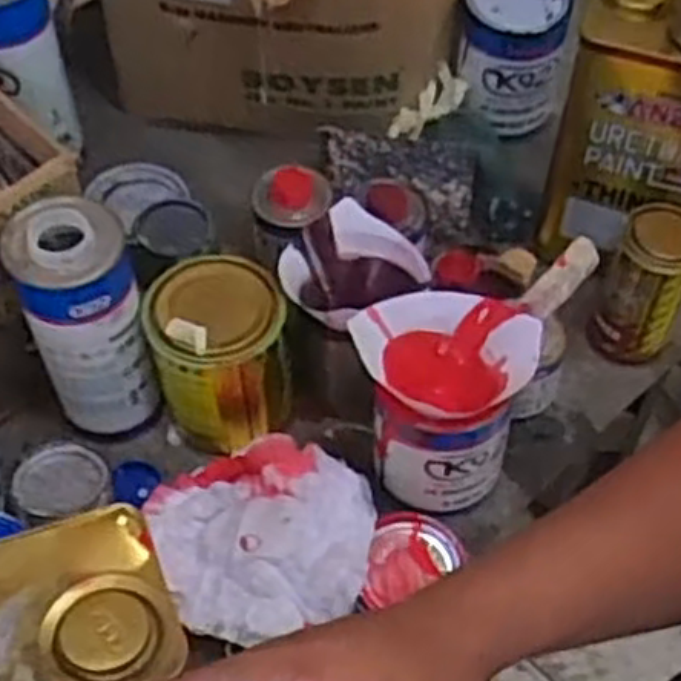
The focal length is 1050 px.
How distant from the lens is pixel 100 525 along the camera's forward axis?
1.799 feet

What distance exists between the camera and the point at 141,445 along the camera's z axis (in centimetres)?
90.5

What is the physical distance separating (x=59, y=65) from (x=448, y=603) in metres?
0.727

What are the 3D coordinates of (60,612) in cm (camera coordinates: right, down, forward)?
(-13.9, 13.6, 51.9)

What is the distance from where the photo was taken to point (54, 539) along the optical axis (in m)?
0.544

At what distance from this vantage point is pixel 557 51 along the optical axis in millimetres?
1047

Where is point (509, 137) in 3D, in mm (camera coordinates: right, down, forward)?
(176, -207, 1114)

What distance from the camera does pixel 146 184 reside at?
1.067m

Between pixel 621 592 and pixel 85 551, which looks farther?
pixel 85 551

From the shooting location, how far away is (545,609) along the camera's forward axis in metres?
0.400

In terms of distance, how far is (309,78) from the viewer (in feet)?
3.428

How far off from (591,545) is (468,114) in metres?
0.742

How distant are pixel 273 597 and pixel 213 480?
107 mm

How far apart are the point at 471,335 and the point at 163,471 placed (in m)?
0.285

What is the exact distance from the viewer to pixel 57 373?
817mm

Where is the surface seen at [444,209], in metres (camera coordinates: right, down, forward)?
(0.099, -0.122, 1.018)

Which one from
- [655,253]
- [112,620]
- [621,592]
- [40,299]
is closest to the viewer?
[621,592]

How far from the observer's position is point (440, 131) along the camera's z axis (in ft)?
3.625

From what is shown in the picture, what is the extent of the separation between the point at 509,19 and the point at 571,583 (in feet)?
2.402

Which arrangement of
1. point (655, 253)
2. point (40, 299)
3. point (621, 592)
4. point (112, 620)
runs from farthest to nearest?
point (655, 253) → point (40, 299) → point (112, 620) → point (621, 592)

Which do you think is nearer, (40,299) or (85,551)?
(85,551)

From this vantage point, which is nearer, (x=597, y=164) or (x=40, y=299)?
(x=40, y=299)

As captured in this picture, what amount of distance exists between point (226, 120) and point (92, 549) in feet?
2.123
